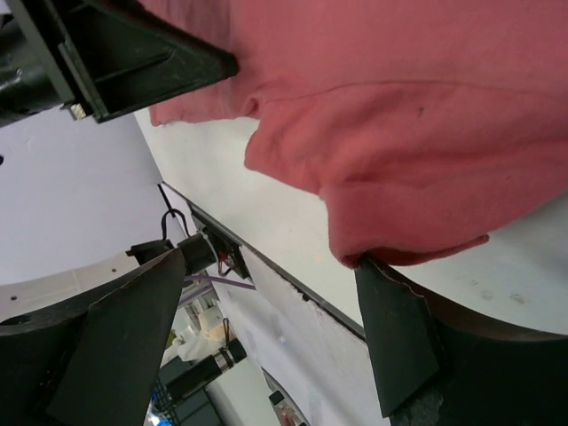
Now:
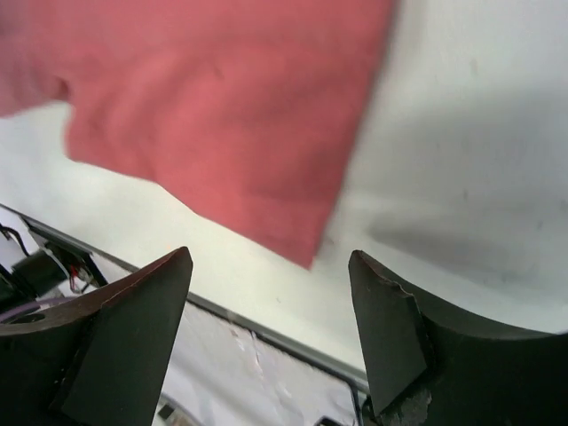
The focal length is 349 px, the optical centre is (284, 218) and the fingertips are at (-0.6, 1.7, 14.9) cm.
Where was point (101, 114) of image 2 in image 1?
[283, 132]
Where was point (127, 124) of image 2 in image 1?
[308, 145]
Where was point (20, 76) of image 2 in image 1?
[219, 96]
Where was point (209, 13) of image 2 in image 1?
[435, 56]
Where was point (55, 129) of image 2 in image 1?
[238, 139]
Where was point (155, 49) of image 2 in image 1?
[359, 83]
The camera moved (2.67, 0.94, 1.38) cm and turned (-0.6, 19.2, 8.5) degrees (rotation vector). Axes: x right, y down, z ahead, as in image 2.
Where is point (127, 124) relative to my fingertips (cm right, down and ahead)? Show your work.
In image 1: (308, 145)
Lens distortion: small
Without the rotation = (308, 145) rotated by (0.6, -19.2, -8.5) degrees = (177, 144)
Parallax in x = 177 - 127 = 50 px
Pixels from centre = 177 - 284 = -107 px
Depth = (focal length * move right - pixels from centre * move ahead) / parallax = (349 * 2.67 - (-107) * 1.38) / 50 = (931.83 - (-147.66)) / 50 = 1079.49 / 50 = 21.6 cm
Right of the camera = (x - centre x) * depth / focal length = (127 - 284) * 21.6 / 349 = -9.7 cm
Down from the camera = (y - centre y) * depth / focal length = (124 - 218) * 21.6 / 349 = -5.8 cm
Offset = (right, down, depth) - fingertips = (-9.7, -5.8, 21.6) - (-0.6, 1.7, 14.9) = (-9.1, -7.5, 6.7) cm
If I closed now, would that point be between the fingertips? no
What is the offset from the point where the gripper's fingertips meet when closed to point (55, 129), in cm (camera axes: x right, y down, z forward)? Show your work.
In image 1: (238, 139)
Lens distortion: small, but the parallax is too slight for a reliable depth
Estimated depth: about 29.7 cm
Right of the camera: about -19.8 cm
Down from the camera: about -7.7 cm
Offset = (right, down, depth) - fingertips = (-19.8, -7.7, 29.7) - (-0.6, 1.7, 14.9) = (-19.2, -9.4, 14.8) cm
If I closed now, would that point be between the fingertips? no
